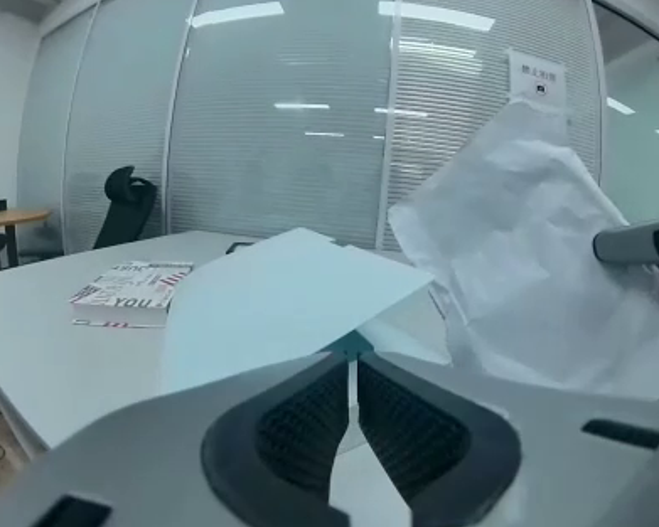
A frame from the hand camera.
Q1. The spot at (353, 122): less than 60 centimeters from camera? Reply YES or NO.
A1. NO

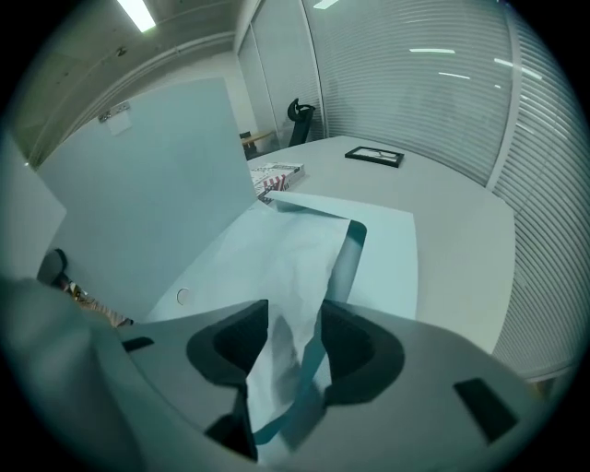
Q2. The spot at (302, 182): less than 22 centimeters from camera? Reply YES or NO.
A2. NO

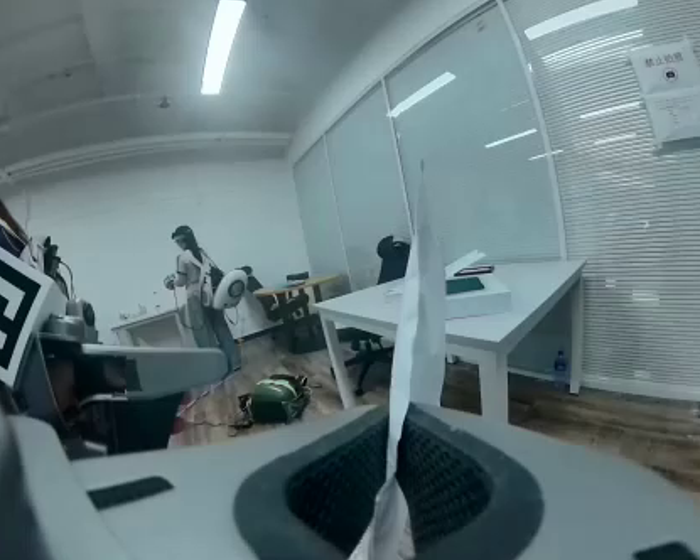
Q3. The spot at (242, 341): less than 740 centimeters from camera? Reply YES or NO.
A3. YES

